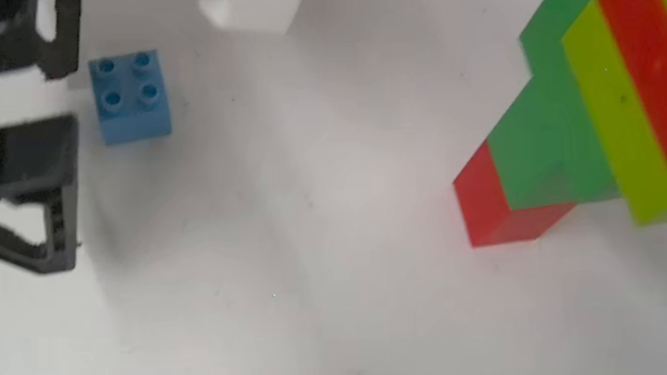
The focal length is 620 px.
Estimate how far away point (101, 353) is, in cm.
25.3
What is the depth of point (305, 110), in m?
0.302
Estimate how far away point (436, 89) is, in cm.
31.2
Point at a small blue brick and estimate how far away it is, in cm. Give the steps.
Position in the image: (130, 95)
Edges: (123, 54), (137, 141)
Span in the image = sqrt((137 - 123)^2 + (141 - 54)^2) = 88 px
Physical span: about 3.8 cm
Distance = focal length * physical span / span in the image = 620 * 3.8 / 88 = 26.8 cm
